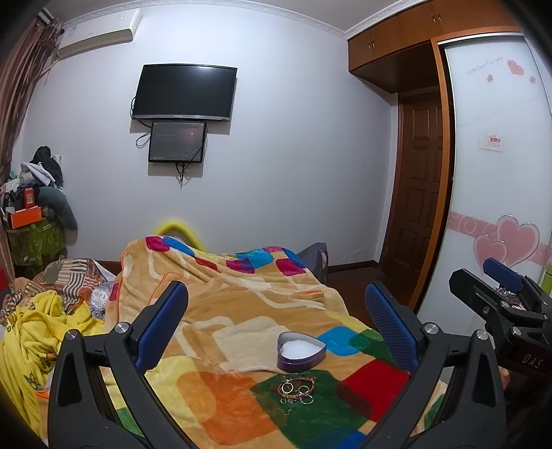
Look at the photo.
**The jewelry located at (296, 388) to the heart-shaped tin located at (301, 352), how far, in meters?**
0.09 metres.

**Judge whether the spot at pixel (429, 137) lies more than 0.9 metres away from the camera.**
Yes.

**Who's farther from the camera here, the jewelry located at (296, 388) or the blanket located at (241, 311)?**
The blanket.

